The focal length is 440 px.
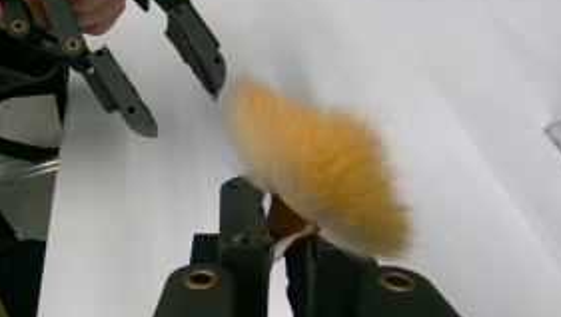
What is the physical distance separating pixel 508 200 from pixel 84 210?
265 mm

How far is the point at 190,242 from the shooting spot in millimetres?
263

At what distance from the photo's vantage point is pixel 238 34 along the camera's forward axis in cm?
39.1

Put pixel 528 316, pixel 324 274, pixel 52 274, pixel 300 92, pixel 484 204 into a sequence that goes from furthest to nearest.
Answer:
pixel 300 92 > pixel 52 274 > pixel 484 204 > pixel 528 316 > pixel 324 274

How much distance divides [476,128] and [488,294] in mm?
106

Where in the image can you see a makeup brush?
(316, 164)

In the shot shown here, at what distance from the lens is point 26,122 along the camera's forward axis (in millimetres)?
1385

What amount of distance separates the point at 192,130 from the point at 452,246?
19.3 centimetres

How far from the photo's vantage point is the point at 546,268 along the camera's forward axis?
217mm

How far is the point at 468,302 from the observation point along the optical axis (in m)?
0.213

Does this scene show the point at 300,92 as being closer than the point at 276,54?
Yes

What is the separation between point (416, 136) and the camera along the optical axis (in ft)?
0.928

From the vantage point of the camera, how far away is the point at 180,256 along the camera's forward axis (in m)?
0.257

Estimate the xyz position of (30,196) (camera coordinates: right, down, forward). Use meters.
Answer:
(-0.727, 0.109, 1.184)

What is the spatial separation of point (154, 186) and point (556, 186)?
238 millimetres

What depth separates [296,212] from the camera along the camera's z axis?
0.085 metres

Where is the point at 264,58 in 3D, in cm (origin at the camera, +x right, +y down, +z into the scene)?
(-1.4, -8.2, 36.4)

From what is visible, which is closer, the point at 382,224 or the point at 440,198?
the point at 382,224
